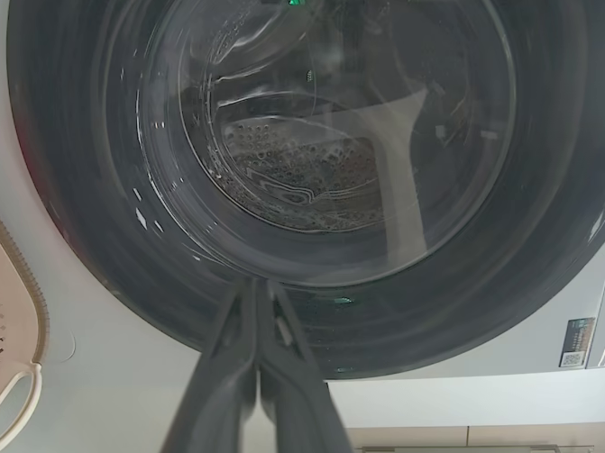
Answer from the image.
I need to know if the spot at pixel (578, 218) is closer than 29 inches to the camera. yes
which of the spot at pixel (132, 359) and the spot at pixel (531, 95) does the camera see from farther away spot at pixel (132, 359)
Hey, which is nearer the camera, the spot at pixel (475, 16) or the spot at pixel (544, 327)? spot at pixel (475, 16)
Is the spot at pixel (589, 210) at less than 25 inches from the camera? yes
